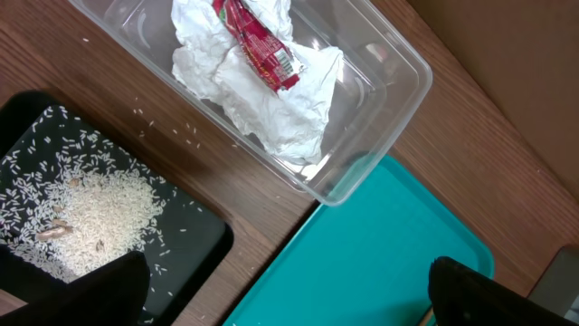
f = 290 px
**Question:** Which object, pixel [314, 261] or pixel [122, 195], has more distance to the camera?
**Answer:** pixel [314, 261]

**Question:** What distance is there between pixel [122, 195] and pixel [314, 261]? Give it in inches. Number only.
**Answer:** 10.3

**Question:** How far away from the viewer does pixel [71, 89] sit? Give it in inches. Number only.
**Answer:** 13.1

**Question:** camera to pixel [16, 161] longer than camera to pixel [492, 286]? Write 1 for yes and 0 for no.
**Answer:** 1

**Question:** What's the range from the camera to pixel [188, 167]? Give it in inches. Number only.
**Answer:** 14.4

